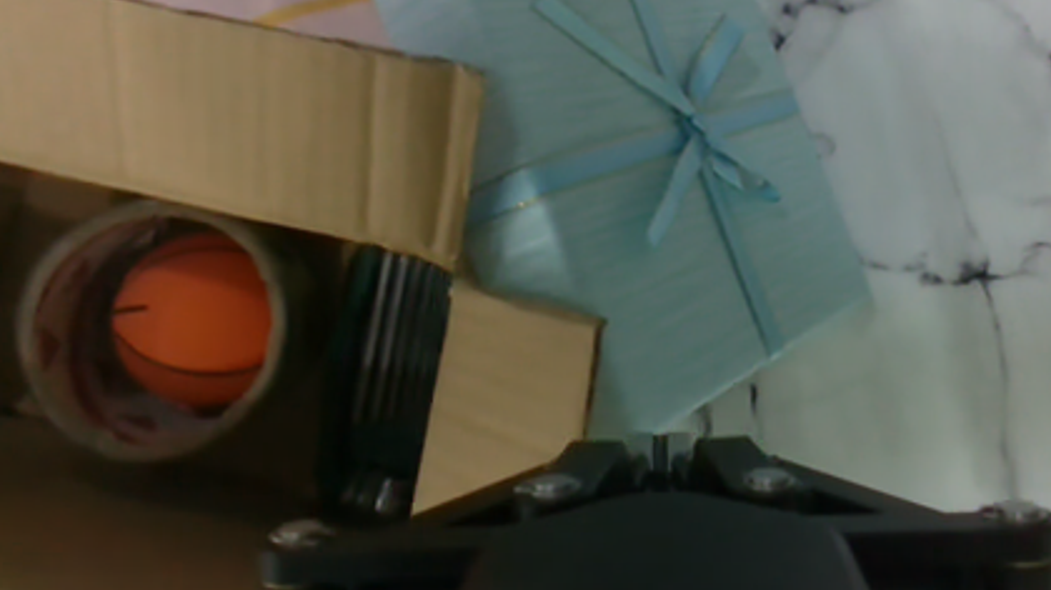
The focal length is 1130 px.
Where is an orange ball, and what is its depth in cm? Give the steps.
Position in the image: (191, 313)
Opposite edges: (191, 236), (191, 406)
Span in the image = 406 − 236 = 170 px
Physical span ≈ 5.8 cm
Depth = focal length × physical span ÷ span in the image = 1130 × 5.8 ÷ 170 = 38.6 cm
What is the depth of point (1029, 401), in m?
0.421
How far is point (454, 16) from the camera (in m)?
0.298
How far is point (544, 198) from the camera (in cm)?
29.1
